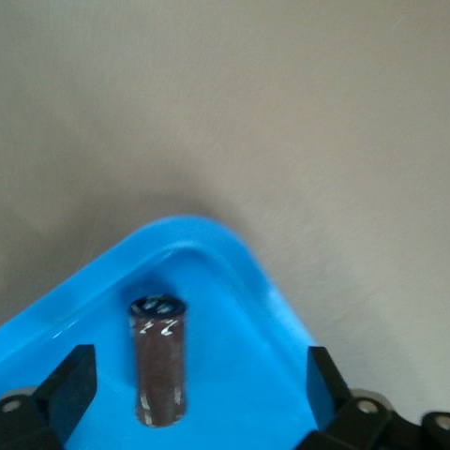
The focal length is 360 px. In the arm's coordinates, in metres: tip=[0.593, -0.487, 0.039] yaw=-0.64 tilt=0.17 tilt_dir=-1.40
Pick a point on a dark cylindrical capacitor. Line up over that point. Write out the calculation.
Dark cylindrical capacitor: at (157, 316)
Spot straight below the gripper: (197, 332)
Offset right in the picture: about -0.018 m
Offset up in the picture: about 0.024 m
Picture right, in the arm's axes = (cos(yaw), sin(yaw)) = (cos(-0.64), sin(-0.64)) = (0.802, -0.597)
Picture up, in the arm's axes = (-sin(yaw), cos(yaw)) = (0.597, 0.802)
Move = offset right * picture right + offset up * picture up = -0.018 * (0.802, -0.597) + 0.024 * (0.597, 0.802) = (0.000, 0.030) m
Goal = tip + move = (0.593, -0.487) + (0.000, 0.030) = (0.593, -0.457) m
Length of the move = sqrt(0.000^2 + 0.030^2) = 0.030 m
Lined up before the move (within 0.02 m)? 0.030 >= 0.02, so no
